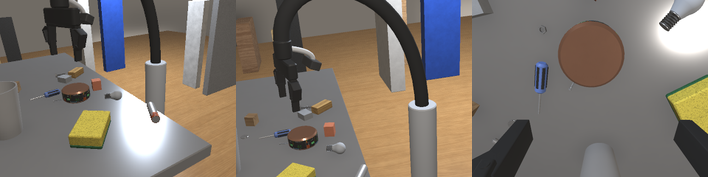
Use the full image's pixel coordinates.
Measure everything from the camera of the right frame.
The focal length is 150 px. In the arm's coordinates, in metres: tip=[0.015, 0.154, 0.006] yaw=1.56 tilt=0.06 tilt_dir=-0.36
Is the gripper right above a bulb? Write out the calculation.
Bulb: at (680, 12)
Spot straight below the gripper: (599, 76)
Gap right in the picture ≈ 0.091 m
Gap up in the picture ≈ 0.076 m
Picture right, in the arm's axes = (cos(yaw), sin(yaw)) = (cos(1.56), sin(1.56)) = (0.011, 1.000)
Picture up, in the arm's axes = (-sin(yaw), cos(yaw)) = (-1.000, 0.011)
Move = gap right × picture right + gap up × picture up = 0.091 × (0.011, 1.000) + 0.076 × (-1.000, 0.011) = (-0.075, 0.092) m
Goal = tip + move = (0.015, 0.154) + (-0.075, 0.092) = (-0.060, 0.246) m
Length of the move = √((-0.075)² + 0.092²) = 0.119 m
Lined up (within 0.02 m)? 0.119 ≥ 0.02, so no
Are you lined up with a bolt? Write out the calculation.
Bolt: at (571, 86)
Spot straight below the gripper: (599, 76)
Gap right in the picture ≈ -0.044 m
Gap up in the picture ≈ -0.031 m
Picture right, in the arm's axes = (cos(yaw), sin(yaw)) = (cos(1.56), sin(1.56)) = (0.011, 1.000)
Picture up, in the arm's axes = (-sin(yaw), cos(yaw)) = (-1.000, 0.011)
Move = gap right × picture right + gap up × picture up = -0.044 × (0.011, 1.000) + (-0.031) × (-1.000, 0.011) = (0.031, -0.044) m
Goal = tip + move = (0.015, 0.154) + (0.031, -0.044) = (0.046, 0.110) m
Length of the move = √(0.031² + (-0.044)²) = 0.054 m
Lined up (within 0.02 m)? 0.054 ≥ 0.02, so no
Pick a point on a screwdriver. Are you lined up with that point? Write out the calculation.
Screwdriver: at (540, 80)
Spot straight below the gripper: (599, 76)
Gap right in the picture ≈ -0.086 m
Gap up in the picture ≈ -0.014 m
Picture right, in the arm's axes = (cos(yaw), sin(yaw)) = (cos(1.56), sin(1.56)) = (0.011, 1.000)
Picture up, in the arm's axes = (-sin(yaw), cos(yaw)) = (-1.000, 0.011)
Move = gap right × picture right + gap up × picture up = -0.086 × (0.011, 1.000) + (-0.014) × (-1.000, 0.011) = (0.013, -0.086) m
Goal = tip + move = (0.015, 0.154) + (0.013, -0.086) = (0.028, 0.068) m
Length of the move = √(0.013² + (-0.086)²) = 0.087 m
Lined up (within 0.02 m)? 0.087 ≥ 0.02, so no
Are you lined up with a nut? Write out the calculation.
Nut: at (540, 31)
Spot straight below the gripper: (599, 76)
Gap right in the picture ≈ -0.081 m
Gap up in the picture ≈ 0.053 m
Picture right, in the arm's axes = (cos(yaw), sin(yaw)) = (cos(1.56), sin(1.56)) = (0.011, 1.000)
Picture up, in the arm's axes = (-sin(yaw), cos(yaw)) = (-1.000, 0.011)
Move = gap right × picture right + gap up × picture up = -0.081 × (0.011, 1.000) + 0.053 × (-1.000, 0.011) = (-0.054, -0.080) m
Goal = tip + move = (0.015, 0.154) + (-0.054, -0.080) = (-0.039, 0.074) m
Length of the move = √((-0.054)² + (-0.080)²) = 0.097 m
Lined up (within 0.02 m)? 0.097 ≥ 0.02, so no
